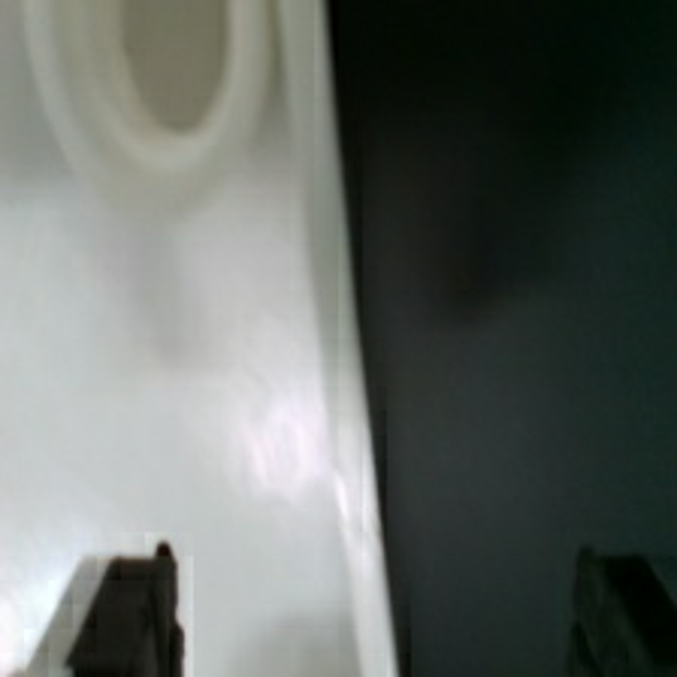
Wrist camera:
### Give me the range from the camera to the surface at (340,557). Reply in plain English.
Seen from the camera, the surface at (340,557) lies at a depth of 0.123 metres.

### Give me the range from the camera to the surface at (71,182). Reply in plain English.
Seen from the camera, the surface at (71,182) lies at a depth of 0.099 metres.

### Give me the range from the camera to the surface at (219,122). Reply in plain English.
Seen from the camera, the surface at (219,122) lies at a depth of 0.096 metres.

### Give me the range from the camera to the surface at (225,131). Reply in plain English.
Seen from the camera, the surface at (225,131) lies at a depth of 0.097 metres.

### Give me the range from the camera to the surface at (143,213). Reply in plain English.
Seen from the camera, the surface at (143,213) lies at a depth of 0.099 metres.

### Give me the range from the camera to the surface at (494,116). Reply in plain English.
Seen from the camera, the surface at (494,116) lies at a depth of 0.102 metres.

